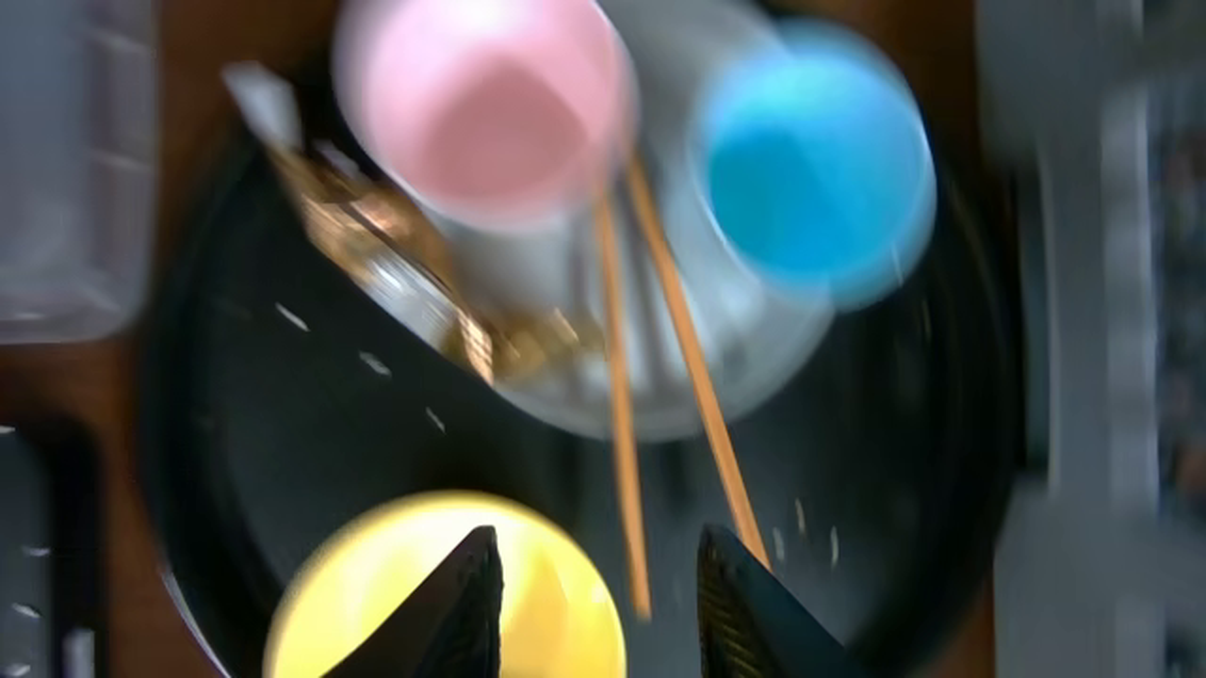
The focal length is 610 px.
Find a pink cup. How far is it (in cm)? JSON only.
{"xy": [517, 64], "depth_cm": 19.9}
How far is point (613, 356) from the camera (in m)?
0.262
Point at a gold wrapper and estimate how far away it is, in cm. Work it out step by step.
Pixel: (370, 228)
Edge pixels: (392, 315), (442, 238)
Span in pixels = sqrt((442 - 392)^2 + (315 - 238)^2) = 92 px
Real span: about 3.6 cm
Distance from the camera = focal length * real span / span in pixels = 610 * 3.6 / 92 = 23.9 cm
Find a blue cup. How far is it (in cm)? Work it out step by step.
Pixel: (811, 149)
Edge pixels: (713, 221), (921, 118)
Span in pixels = sqrt((921 - 713)^2 + (221 - 118)^2) = 232 px
Real span: about 7.4 cm
Distance from the camera = focal length * real span / span in pixels = 610 * 7.4 / 232 = 19.5 cm
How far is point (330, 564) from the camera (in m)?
0.203
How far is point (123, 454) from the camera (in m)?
0.239
